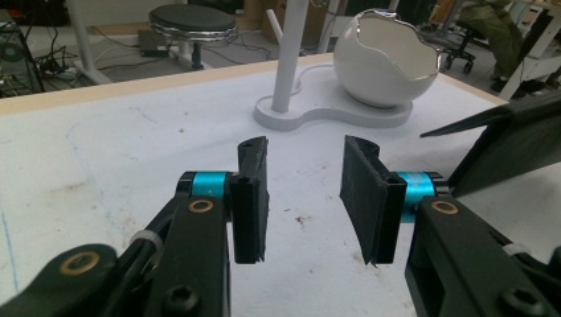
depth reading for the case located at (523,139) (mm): 246
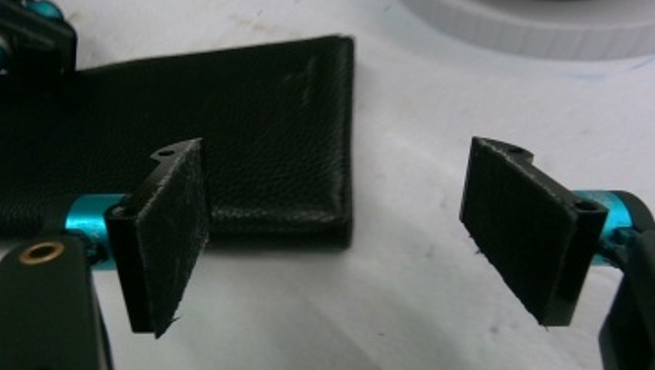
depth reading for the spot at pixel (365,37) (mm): 189
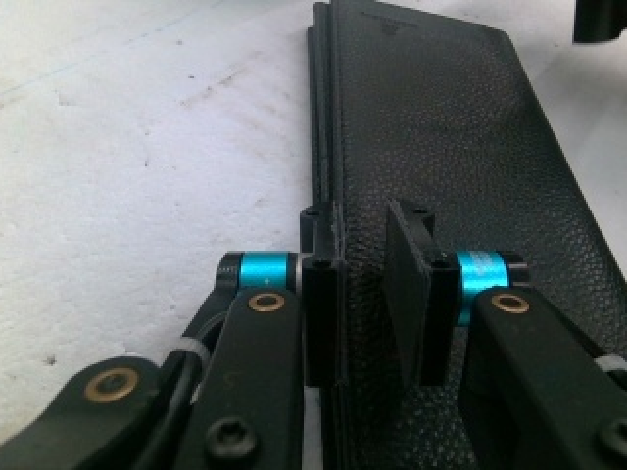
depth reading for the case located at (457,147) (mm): 152
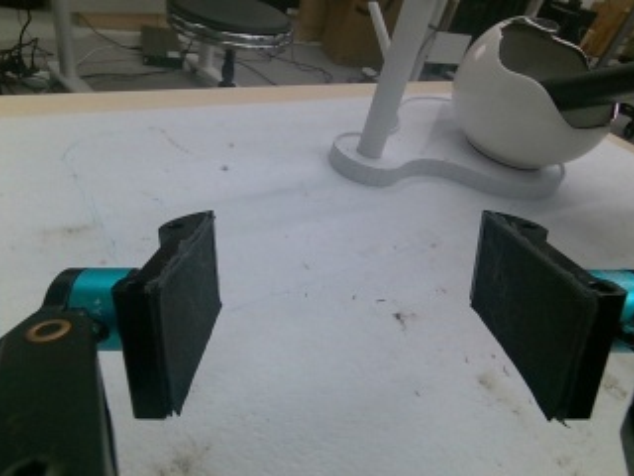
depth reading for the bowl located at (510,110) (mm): 335
